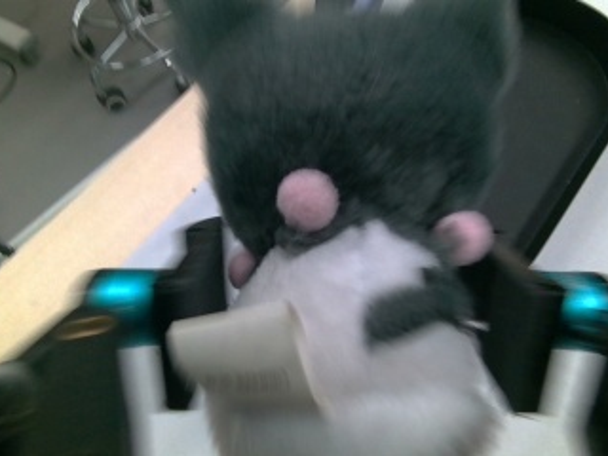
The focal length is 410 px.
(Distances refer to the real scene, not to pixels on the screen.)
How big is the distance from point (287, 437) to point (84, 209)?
31.1cm

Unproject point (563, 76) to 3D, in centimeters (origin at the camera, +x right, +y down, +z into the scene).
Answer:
(20.9, -12.2, 33.3)

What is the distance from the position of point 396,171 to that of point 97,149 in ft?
3.789

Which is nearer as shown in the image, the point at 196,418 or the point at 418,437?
the point at 418,437

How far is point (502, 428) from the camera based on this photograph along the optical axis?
0.244m

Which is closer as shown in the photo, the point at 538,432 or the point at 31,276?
the point at 538,432

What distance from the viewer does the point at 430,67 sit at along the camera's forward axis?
8.7 centimetres

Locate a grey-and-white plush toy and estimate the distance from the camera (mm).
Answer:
(352, 190), 90 mm

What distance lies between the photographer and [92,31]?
117.7cm

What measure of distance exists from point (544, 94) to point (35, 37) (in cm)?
134.7

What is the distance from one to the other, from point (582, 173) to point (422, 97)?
27.2 centimetres

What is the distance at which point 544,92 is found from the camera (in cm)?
32.8

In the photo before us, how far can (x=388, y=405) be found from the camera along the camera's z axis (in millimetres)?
74

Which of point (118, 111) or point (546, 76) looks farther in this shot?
point (118, 111)

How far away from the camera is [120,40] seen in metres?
1.063

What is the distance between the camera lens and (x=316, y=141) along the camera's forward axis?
8.8 cm

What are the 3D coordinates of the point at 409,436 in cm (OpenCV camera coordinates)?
(1.9, 3.7, 7.3)

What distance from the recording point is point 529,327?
0.081 metres
